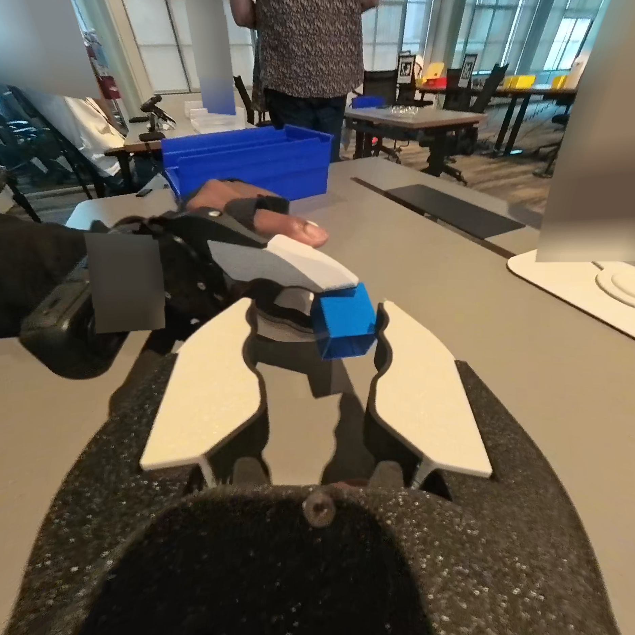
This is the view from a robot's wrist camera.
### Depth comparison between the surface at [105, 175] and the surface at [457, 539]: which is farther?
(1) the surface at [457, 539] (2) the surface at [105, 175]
(2)

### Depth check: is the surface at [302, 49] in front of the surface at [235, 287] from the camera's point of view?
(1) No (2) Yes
(1)

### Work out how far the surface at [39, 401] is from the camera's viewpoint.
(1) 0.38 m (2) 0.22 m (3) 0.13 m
(2)

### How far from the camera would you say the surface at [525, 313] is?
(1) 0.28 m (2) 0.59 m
(1)

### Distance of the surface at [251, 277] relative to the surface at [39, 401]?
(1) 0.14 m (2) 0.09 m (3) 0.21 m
(3)

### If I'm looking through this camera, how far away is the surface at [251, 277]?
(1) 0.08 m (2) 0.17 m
(2)

